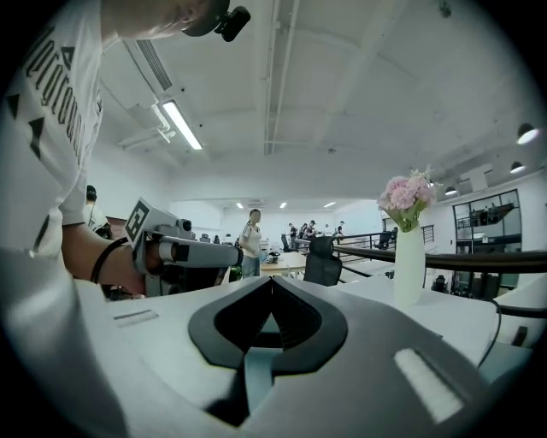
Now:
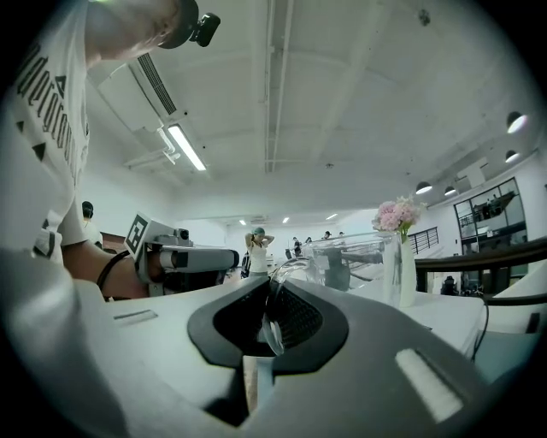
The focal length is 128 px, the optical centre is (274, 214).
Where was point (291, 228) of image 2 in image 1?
[287, 214]
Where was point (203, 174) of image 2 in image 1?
[200, 155]
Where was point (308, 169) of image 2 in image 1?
[308, 154]
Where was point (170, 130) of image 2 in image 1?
[165, 107]
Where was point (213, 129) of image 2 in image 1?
[210, 107]
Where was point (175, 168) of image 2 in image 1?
[170, 147]
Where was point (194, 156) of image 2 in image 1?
[190, 134]
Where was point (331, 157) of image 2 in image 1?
[333, 143]
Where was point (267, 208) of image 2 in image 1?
[264, 191]
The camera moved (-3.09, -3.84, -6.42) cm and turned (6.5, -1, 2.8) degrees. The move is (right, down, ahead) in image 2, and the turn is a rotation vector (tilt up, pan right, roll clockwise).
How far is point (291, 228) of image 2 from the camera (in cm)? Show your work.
In image 1: (287, 214)
Lens distortion: small
With the camera's turn undone = (287, 214) rotated by (-6.5, 1, -2.8) degrees = (290, 228)
Disparity in x = 290 - 291 = -1 px, too small to triangulate
Depth ≈ 584.2 cm
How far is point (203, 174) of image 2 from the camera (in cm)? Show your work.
In image 1: (200, 155)
Lens distortion: too large to triangulate
Depth ≈ 334.5 cm
